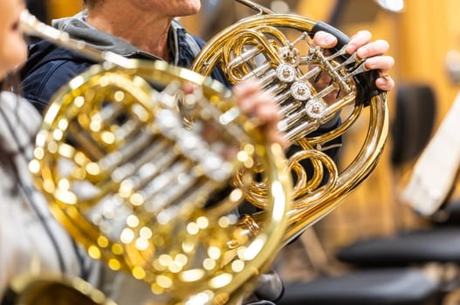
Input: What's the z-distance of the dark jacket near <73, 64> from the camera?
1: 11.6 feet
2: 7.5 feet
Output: 2
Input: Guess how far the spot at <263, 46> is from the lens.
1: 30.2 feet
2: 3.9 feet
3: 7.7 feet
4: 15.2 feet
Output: 3
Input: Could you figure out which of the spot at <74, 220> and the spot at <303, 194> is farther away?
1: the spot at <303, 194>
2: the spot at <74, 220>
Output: 1
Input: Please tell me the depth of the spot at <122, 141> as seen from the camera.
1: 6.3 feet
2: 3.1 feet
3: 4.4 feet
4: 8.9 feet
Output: 1
